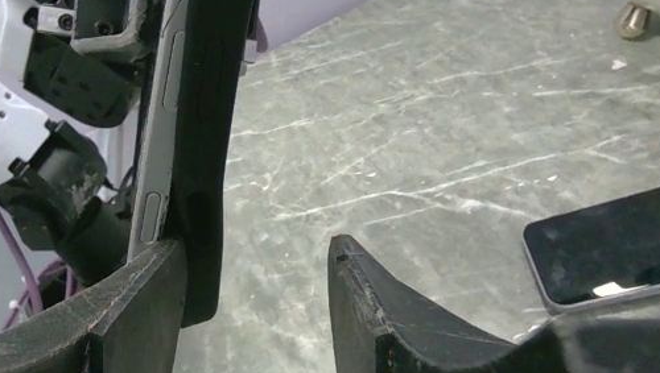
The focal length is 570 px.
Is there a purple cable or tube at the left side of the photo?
Yes, there is purple cabling at the lower left.
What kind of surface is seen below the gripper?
A grey, marble-patterned surface
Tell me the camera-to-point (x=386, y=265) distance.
42.9 centimetres
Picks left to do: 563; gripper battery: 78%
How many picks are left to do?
There are 563 picks left to do.
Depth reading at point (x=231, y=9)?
10.3 centimetres
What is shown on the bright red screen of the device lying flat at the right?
The screen of that device isn't bright red; it is dark, with only a reflection on it.
